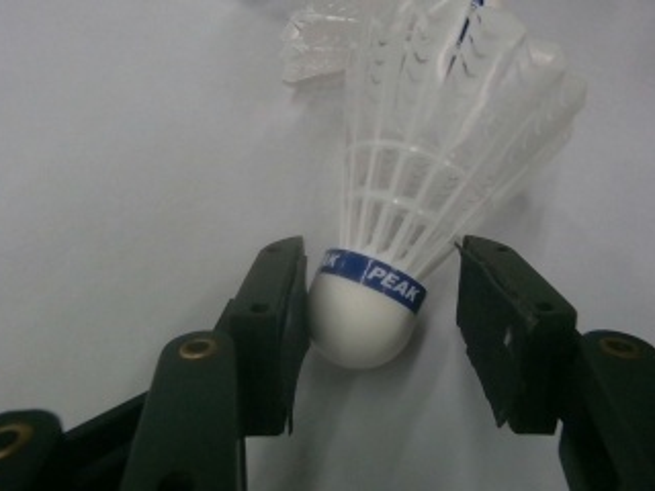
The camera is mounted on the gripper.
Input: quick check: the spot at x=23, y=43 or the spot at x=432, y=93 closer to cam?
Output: The spot at x=432, y=93.
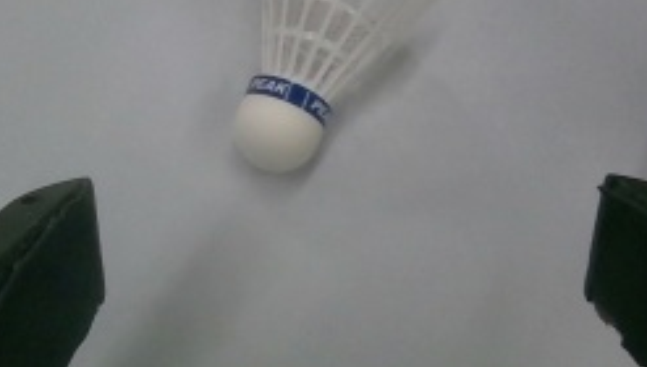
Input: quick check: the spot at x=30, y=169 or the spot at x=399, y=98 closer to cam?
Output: The spot at x=30, y=169.
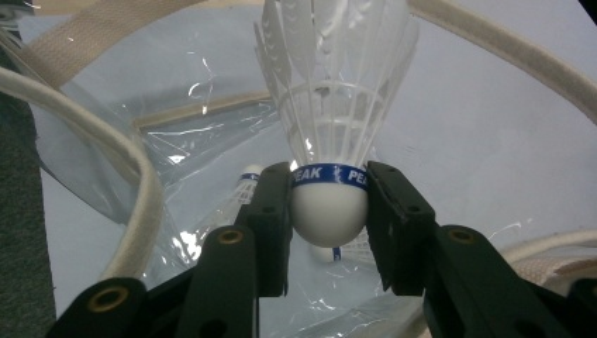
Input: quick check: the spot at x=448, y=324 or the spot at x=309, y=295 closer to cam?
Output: The spot at x=448, y=324.
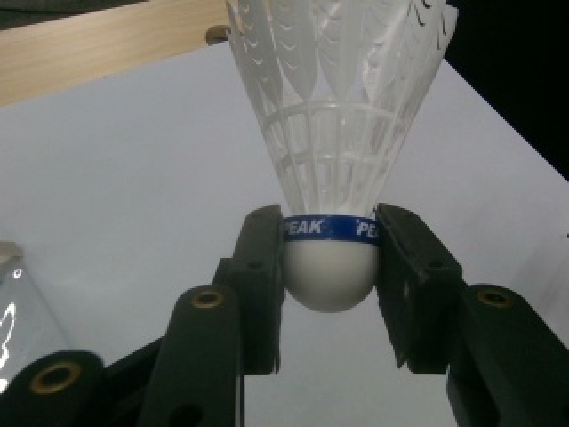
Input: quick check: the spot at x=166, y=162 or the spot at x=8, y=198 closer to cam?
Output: The spot at x=8, y=198.
